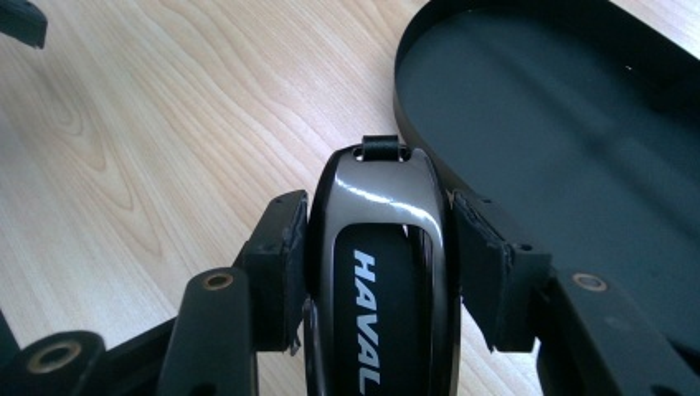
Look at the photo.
closer one (the black oval tray seen at (x=537, y=99), the glossy black car key fob seen at (x=380, y=248)): the glossy black car key fob
deeper object, the surface at (x=213, y=276) vs the surface at (x=193, y=190): the surface at (x=193, y=190)
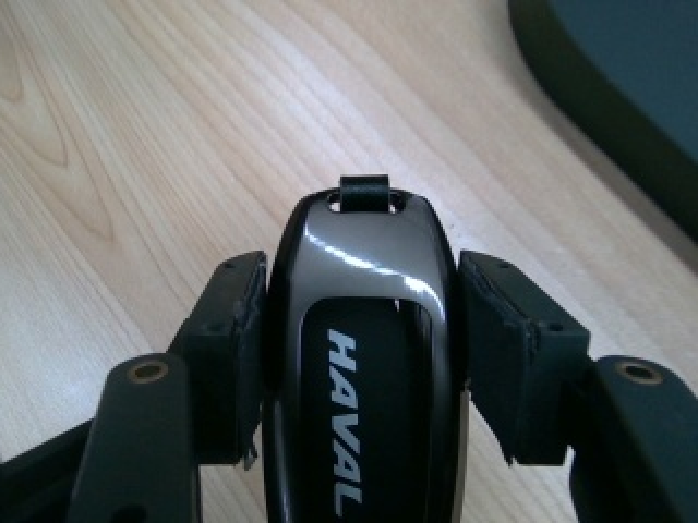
closer one (the surface at (x=380, y=131), the car key fob seen at (x=363, y=349)): the car key fob seen at (x=363, y=349)
deeper object, the surface at (x=382, y=306) vs the surface at (x=644, y=62): the surface at (x=644, y=62)
